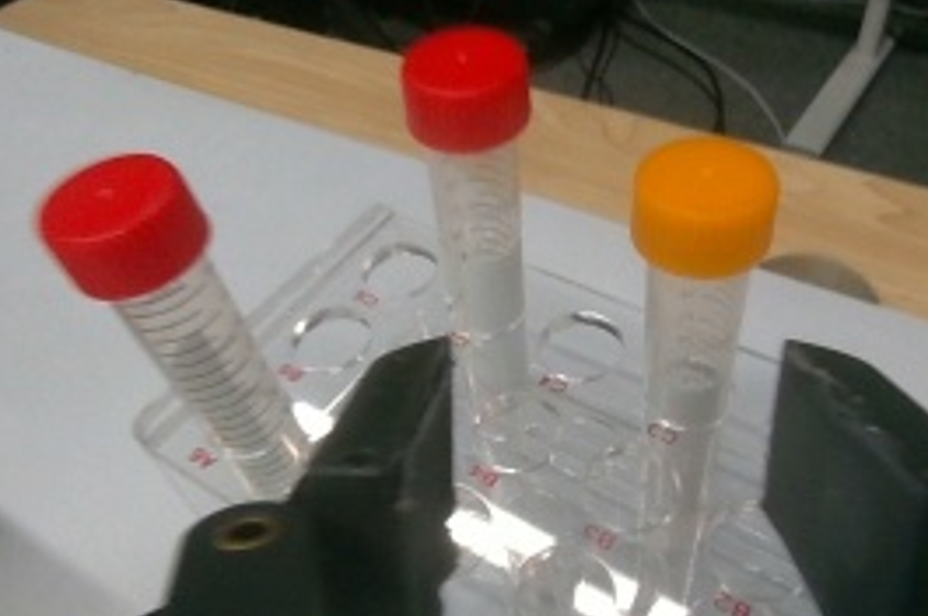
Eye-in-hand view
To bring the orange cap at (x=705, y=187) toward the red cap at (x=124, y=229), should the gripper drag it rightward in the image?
No.
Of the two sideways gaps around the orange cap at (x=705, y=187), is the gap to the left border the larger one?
Yes.
